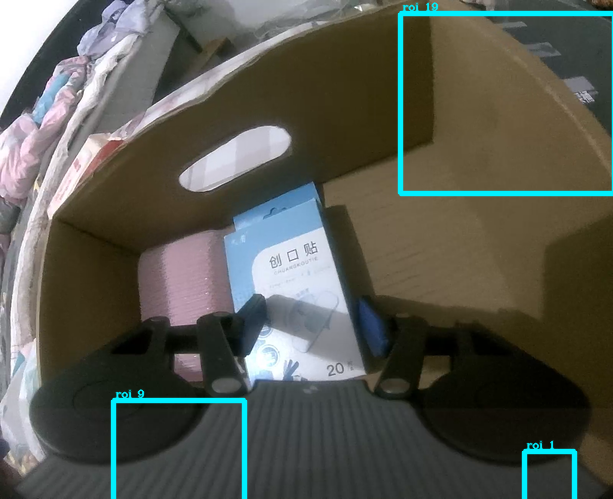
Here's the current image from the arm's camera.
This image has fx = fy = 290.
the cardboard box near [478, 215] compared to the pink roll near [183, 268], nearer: the cardboard box
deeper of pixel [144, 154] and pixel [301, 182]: pixel [301, 182]
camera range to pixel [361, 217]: 0.164 m
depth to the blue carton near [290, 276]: 0.149 m
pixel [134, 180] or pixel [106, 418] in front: pixel [106, 418]
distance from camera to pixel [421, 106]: 0.139 m
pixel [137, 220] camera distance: 0.166 m
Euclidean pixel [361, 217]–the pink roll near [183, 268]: 0.118 m
